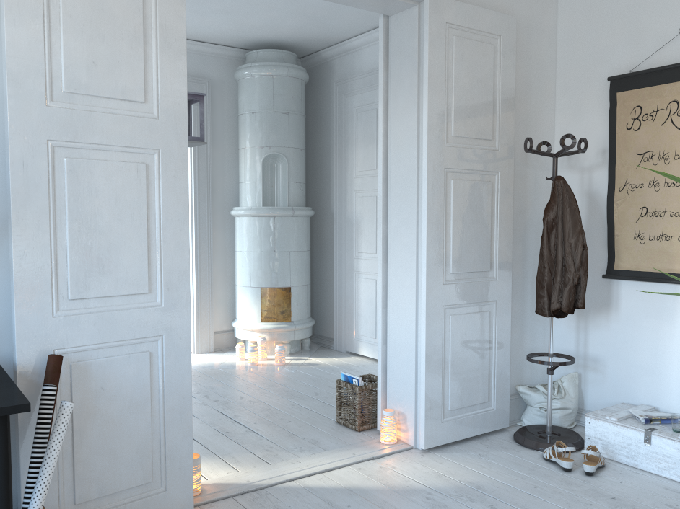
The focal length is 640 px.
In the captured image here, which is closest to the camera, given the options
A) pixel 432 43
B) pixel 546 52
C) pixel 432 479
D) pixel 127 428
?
pixel 127 428

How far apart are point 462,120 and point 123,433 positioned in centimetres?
225

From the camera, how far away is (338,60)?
5.96 meters

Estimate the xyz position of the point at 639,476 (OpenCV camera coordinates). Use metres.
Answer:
(1.42, 1.06, 3.06)

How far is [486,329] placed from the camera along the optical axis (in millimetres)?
3565

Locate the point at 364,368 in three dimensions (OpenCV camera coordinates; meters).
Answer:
(0.20, 0.94, 5.27)

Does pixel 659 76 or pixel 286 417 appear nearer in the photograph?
pixel 659 76

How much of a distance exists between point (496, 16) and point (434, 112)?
2.34 feet

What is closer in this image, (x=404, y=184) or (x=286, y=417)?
(x=404, y=184)

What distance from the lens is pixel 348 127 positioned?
227 inches

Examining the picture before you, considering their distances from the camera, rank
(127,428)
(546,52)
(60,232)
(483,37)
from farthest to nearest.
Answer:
1. (546,52)
2. (483,37)
3. (127,428)
4. (60,232)

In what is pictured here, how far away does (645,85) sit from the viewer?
11.4ft

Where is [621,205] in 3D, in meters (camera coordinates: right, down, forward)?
(1.57, -0.27, 3.59)

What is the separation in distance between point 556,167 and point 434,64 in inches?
34.0

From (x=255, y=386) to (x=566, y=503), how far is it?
8.22ft

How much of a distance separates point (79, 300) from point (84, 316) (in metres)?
0.06

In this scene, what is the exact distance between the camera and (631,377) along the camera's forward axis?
11.8ft

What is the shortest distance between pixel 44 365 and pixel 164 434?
22.5 inches

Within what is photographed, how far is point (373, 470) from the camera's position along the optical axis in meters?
3.11

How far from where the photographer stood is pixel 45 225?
216cm

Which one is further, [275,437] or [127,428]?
[275,437]

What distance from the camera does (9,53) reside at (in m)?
2.06

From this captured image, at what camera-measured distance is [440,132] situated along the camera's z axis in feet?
10.8
